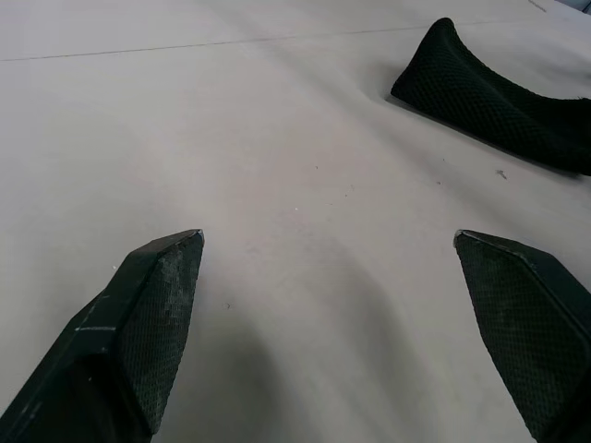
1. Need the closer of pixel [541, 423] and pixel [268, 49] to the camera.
Pixel [541, 423] and pixel [268, 49] differ in depth, and the closer of them is pixel [541, 423].
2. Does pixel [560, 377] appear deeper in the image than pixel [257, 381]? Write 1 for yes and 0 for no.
0
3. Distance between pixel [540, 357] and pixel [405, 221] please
Pixel [540, 357] and pixel [405, 221] sit about 0.106 m from each other.
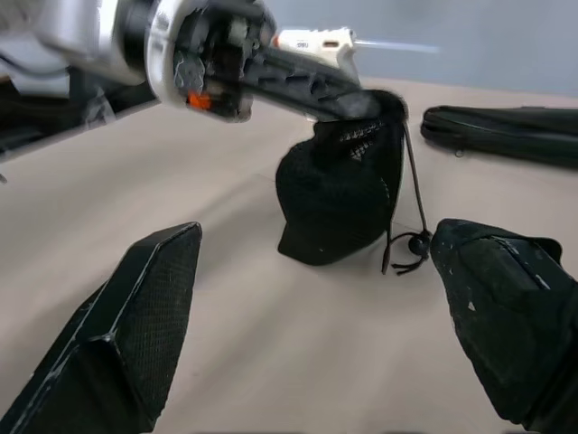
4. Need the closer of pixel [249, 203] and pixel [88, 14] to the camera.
Pixel [249, 203] and pixel [88, 14] differ in depth, and the closer of them is pixel [88, 14].
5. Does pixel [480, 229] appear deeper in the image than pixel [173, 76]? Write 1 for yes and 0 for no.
0
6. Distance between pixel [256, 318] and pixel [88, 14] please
Pixel [256, 318] and pixel [88, 14] sit about 0.194 m from each other.
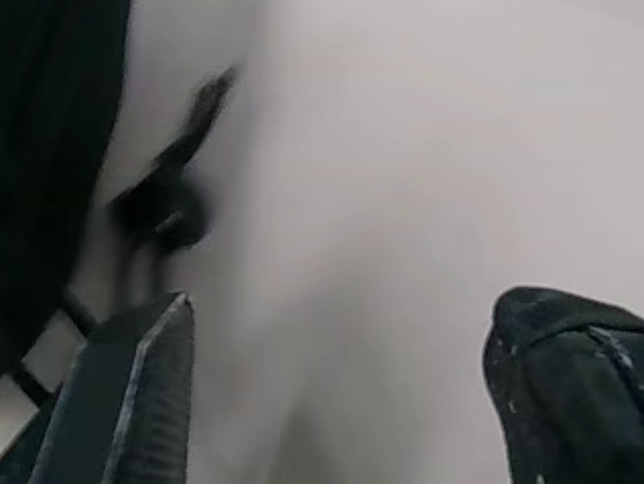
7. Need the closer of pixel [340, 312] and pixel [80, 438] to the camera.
Pixel [340, 312] and pixel [80, 438] differ in depth, and the closer of them is pixel [80, 438].
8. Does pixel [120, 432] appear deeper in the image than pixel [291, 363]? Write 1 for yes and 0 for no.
0
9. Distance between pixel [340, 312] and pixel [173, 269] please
Pixel [340, 312] and pixel [173, 269] sit about 0.031 m from each other.
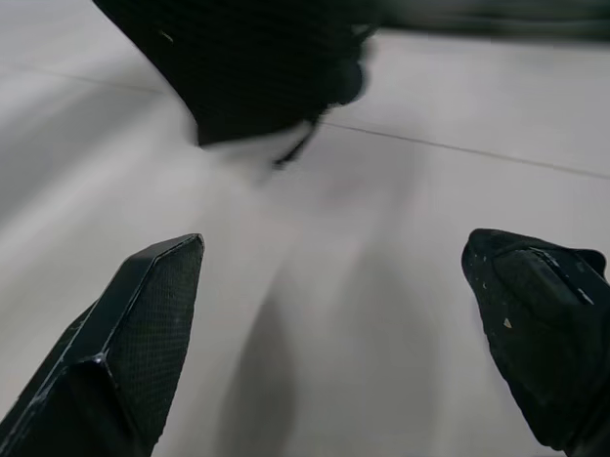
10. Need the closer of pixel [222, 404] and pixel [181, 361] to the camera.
Pixel [222, 404] and pixel [181, 361] differ in depth, and the closer of them is pixel [181, 361].
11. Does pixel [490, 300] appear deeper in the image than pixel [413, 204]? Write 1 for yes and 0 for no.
0
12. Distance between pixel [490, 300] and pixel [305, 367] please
Pixel [490, 300] and pixel [305, 367] sit about 0.054 m from each other.
